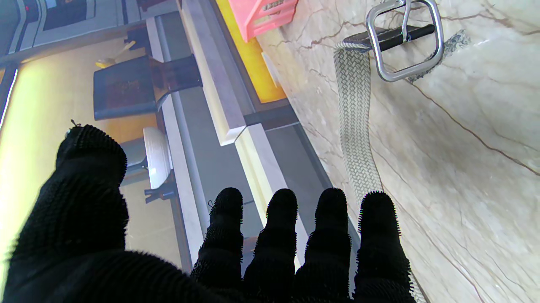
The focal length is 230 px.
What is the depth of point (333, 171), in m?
0.416
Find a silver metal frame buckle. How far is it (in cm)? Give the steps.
Location: (415, 70)
Edges: (371, 45), (442, 28)
Size in pixels = sqrt((442 - 371)**2 + (45 - 28)**2) = 73 px
Actual size ~ 4.5 cm
Depth = focal length * actual size / size in pixels = 230 * 4.5 / 73 = 14.2 cm
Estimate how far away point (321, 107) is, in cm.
36.7
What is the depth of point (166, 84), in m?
0.561
